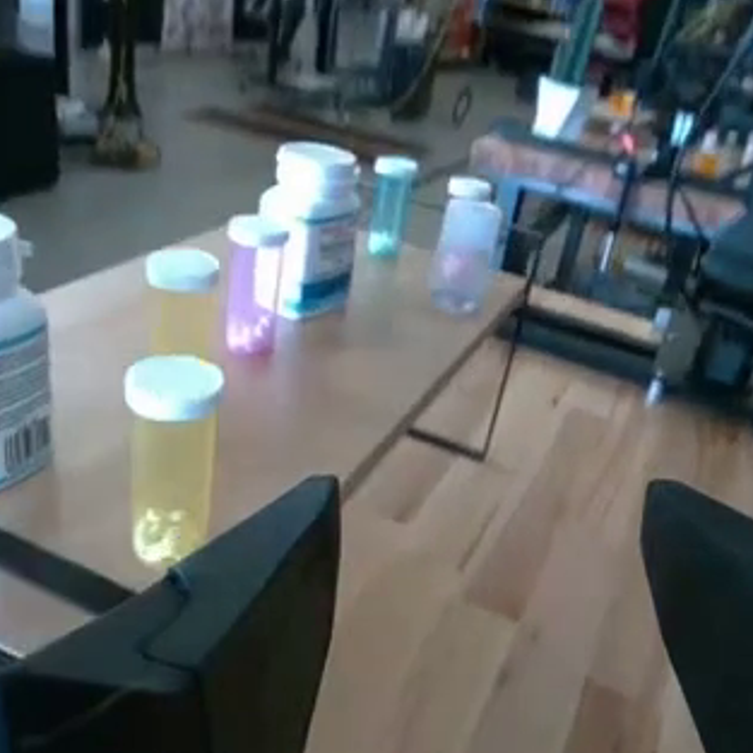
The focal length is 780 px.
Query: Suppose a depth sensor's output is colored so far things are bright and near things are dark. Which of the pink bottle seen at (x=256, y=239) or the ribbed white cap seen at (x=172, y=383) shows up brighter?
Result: the pink bottle
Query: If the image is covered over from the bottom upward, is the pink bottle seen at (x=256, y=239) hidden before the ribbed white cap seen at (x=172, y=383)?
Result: no
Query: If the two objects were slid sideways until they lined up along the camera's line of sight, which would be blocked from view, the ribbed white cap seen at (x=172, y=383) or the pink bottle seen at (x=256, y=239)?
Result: the pink bottle
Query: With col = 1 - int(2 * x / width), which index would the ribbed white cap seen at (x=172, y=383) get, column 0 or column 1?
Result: column 1
